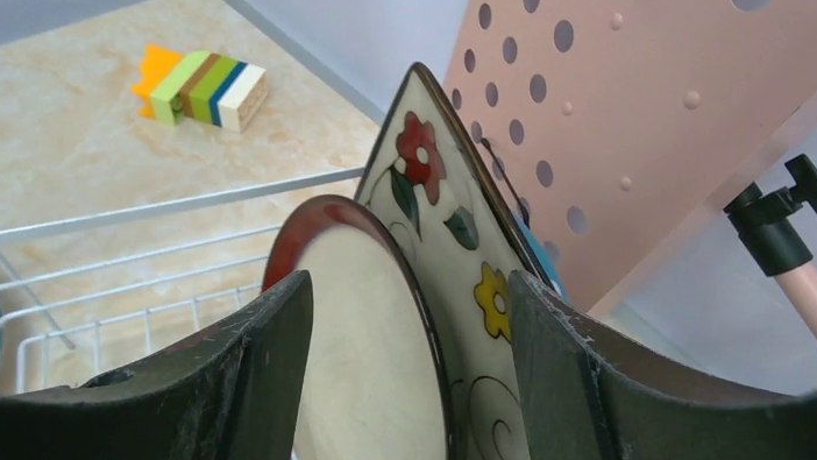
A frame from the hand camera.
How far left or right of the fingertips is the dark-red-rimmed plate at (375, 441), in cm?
Left: 2.0 cm
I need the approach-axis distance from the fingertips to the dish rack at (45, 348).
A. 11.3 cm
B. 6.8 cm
B
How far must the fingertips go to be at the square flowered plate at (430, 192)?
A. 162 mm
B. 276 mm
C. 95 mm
C
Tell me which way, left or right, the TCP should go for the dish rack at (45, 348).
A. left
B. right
A
